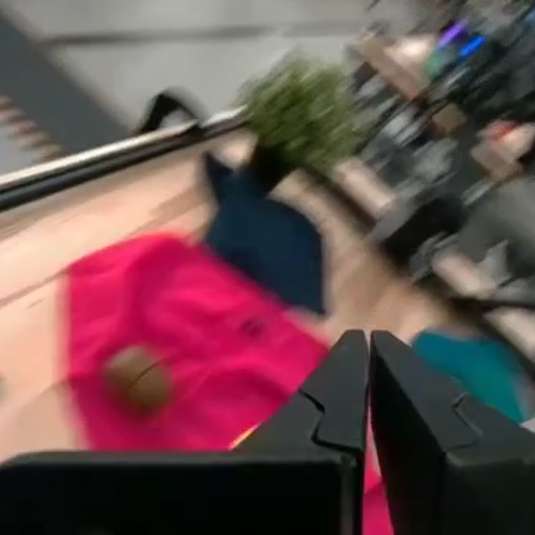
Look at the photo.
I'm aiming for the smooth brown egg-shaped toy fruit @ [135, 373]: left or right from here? Left.
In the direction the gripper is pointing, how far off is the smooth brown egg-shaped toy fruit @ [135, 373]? 27.6 centimetres.
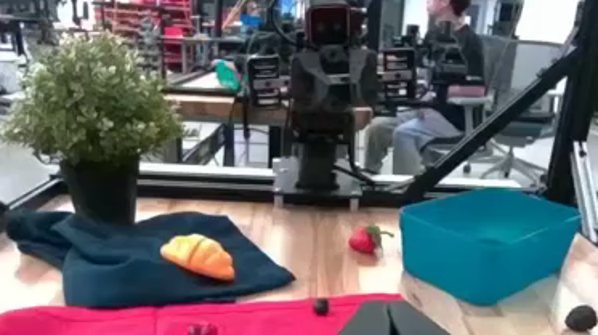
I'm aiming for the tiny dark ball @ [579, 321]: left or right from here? Right.
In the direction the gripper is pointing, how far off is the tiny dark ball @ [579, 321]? 31.8 centimetres.
